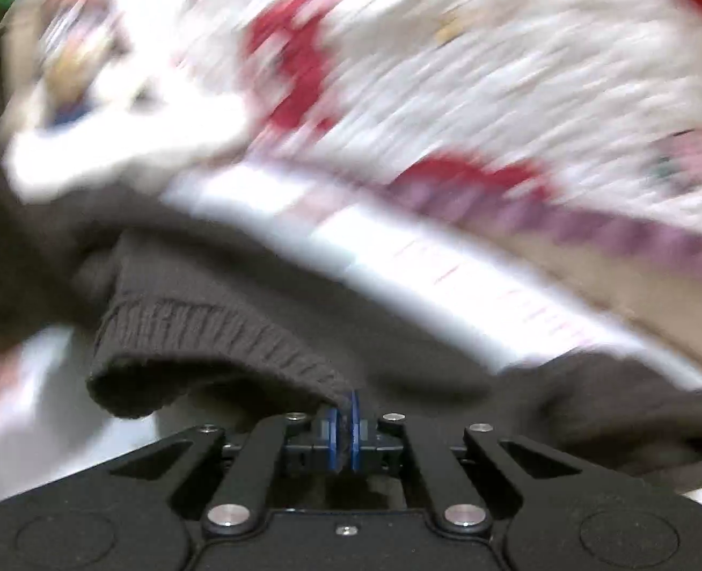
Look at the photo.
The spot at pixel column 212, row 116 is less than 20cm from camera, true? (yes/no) no
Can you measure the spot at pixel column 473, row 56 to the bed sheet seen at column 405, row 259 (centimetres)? 24.2cm
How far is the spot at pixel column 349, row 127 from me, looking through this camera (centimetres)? 51.5cm
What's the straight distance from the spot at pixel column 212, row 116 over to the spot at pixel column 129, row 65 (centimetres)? 32.7cm
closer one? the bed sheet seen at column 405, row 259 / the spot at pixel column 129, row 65 the bed sheet seen at column 405, row 259
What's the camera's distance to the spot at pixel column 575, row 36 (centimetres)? 29.8cm
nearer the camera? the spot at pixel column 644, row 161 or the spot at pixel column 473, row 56 the spot at pixel column 644, row 161
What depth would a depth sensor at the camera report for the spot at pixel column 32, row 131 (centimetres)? 55.2cm
